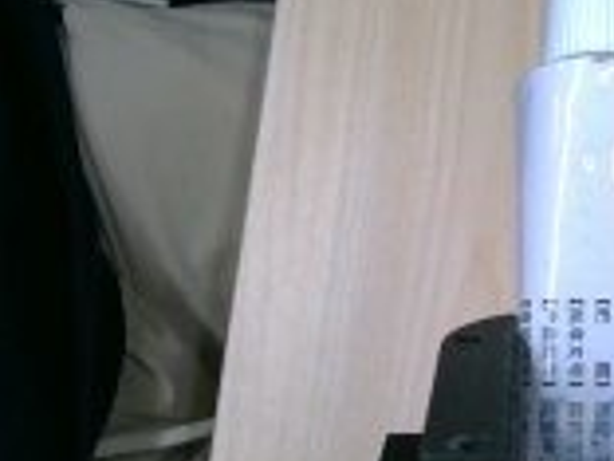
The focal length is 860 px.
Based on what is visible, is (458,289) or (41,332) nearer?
(458,289)

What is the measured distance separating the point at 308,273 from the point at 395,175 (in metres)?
0.04

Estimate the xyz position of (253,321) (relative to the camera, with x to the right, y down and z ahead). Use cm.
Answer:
(-1.4, 2.6, 25.2)

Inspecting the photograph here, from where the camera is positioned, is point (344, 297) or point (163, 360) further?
point (163, 360)

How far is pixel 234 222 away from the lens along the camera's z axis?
0.37m

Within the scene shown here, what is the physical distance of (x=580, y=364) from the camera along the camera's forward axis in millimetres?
79

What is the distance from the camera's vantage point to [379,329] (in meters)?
0.24

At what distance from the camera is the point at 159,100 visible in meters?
0.38

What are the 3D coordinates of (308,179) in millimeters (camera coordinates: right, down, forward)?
(2, -15, 264)

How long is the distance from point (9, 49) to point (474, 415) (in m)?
0.34

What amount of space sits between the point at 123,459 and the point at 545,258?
0.29 metres

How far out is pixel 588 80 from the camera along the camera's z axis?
8.7 cm

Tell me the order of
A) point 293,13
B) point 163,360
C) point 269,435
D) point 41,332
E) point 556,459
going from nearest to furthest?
point 556,459 < point 269,435 < point 293,13 < point 41,332 < point 163,360

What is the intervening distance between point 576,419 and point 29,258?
280 millimetres

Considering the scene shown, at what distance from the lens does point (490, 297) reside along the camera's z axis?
23.7cm

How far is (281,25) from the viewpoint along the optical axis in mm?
285

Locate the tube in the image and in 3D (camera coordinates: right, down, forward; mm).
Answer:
(592, 246), at (28, 1, 82)

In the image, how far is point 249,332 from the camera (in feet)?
0.82
